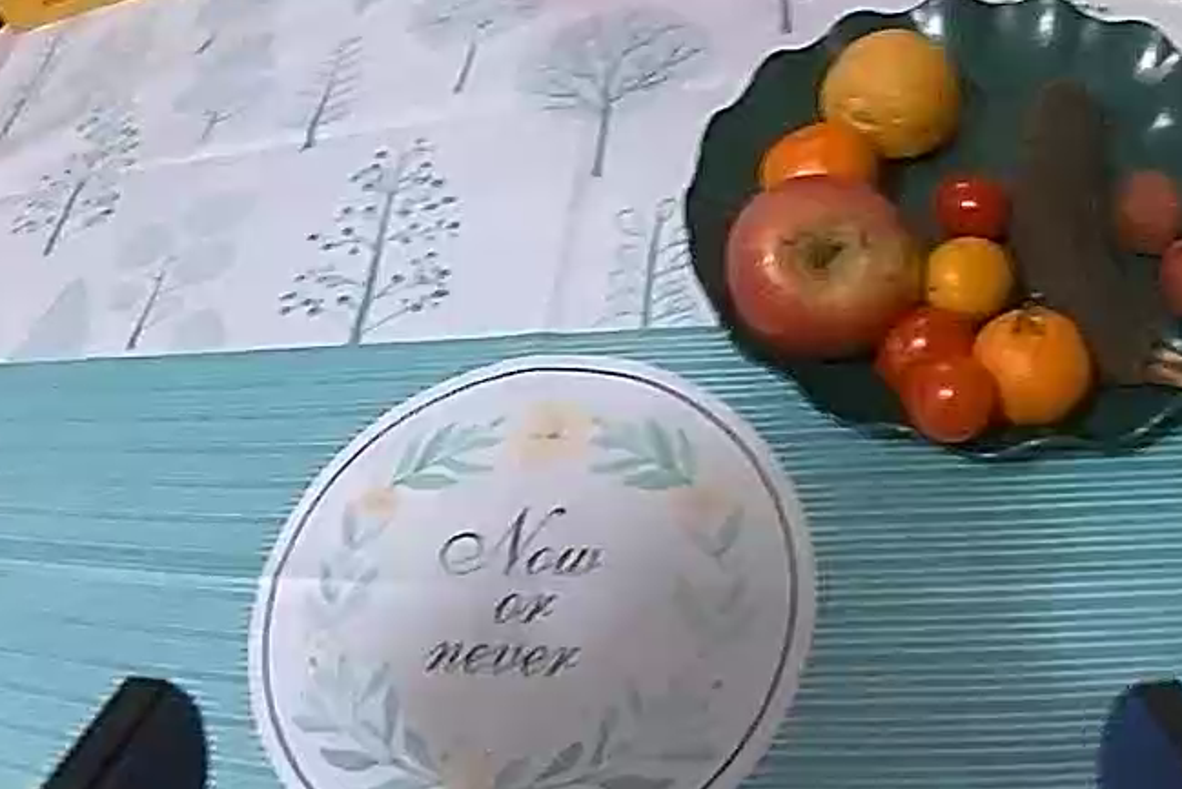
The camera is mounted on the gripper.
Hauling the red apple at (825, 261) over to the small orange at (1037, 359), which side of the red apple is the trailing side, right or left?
left

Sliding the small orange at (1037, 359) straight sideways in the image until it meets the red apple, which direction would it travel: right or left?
left

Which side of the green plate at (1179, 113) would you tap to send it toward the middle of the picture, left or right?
right

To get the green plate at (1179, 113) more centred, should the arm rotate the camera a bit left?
no

